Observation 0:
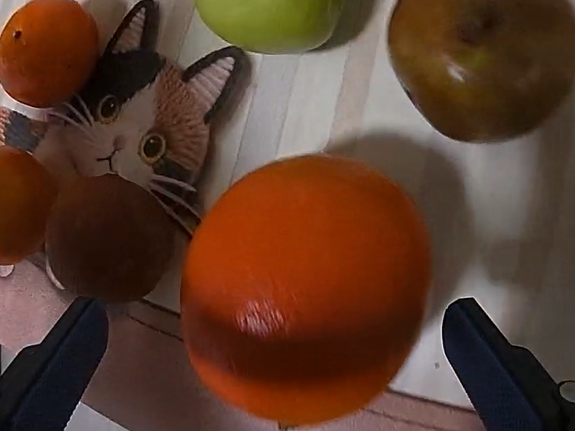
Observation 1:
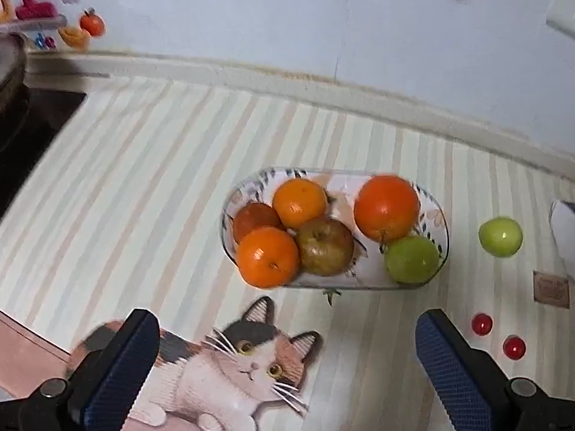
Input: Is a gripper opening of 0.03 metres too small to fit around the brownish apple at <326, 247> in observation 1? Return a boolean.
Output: True
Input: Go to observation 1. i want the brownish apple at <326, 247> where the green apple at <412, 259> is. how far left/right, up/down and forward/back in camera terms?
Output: 0.093 metres to the right, 0.015 metres down and 0.001 metres forward
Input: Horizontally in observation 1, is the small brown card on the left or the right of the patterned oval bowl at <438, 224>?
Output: Right
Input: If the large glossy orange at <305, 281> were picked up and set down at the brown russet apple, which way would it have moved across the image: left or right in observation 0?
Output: Right
